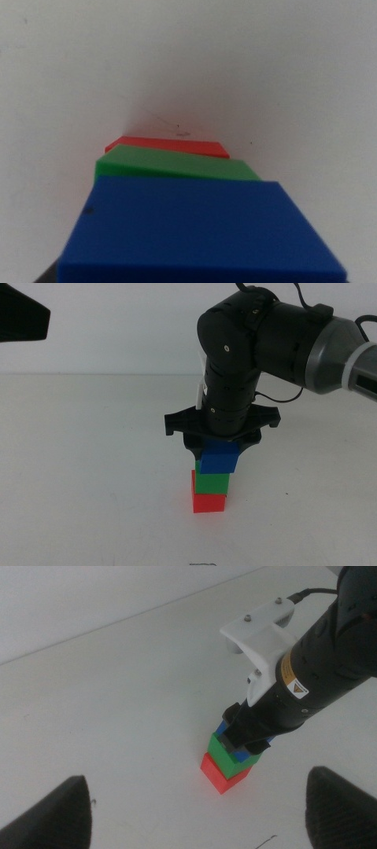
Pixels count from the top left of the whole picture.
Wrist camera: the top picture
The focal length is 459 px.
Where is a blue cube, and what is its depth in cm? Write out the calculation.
Location: (197, 265)
Edge pixels: (58, 262), (337, 262)
Size in pixels = 337 - 58 = 279 px
True size ≈ 5.5 cm
Depth = focal length * true size / size in pixels = 459 * 5.5 / 279 = 9.0 cm
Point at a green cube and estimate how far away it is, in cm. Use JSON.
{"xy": [176, 166], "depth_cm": 15.5}
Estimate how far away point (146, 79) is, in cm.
22.1
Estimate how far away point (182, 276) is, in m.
0.088
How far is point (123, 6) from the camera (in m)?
0.215
